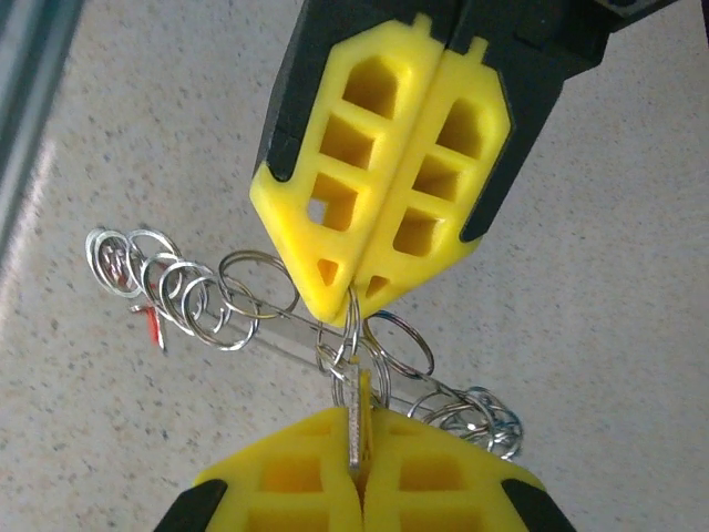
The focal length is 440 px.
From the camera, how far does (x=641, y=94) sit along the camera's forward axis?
50.8 centimetres

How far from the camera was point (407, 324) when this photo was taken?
0.997 ft

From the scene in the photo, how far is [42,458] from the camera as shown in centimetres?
22.0

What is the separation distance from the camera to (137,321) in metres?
0.251

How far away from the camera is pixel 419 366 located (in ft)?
1.032

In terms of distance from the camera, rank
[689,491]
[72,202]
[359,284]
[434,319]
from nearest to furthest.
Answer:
[359,284] → [72,202] → [434,319] → [689,491]

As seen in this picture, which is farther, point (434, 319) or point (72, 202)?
point (434, 319)

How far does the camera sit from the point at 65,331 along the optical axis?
236 mm

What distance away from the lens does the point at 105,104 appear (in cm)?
27.2

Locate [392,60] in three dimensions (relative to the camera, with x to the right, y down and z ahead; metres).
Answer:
(0.007, -0.038, 0.078)

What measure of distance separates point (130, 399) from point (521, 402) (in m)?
0.278

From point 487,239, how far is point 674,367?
239 millimetres

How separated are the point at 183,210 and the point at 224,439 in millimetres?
143

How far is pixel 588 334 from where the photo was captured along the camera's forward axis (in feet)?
1.266

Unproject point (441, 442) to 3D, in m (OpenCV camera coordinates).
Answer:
(0.015, 0.030, 0.074)

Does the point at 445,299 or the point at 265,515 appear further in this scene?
the point at 445,299

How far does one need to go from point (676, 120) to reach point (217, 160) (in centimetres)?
54.8

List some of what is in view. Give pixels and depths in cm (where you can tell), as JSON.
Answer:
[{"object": "key", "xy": [355, 436], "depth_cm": 7.2}, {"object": "keyring", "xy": [351, 334]}]
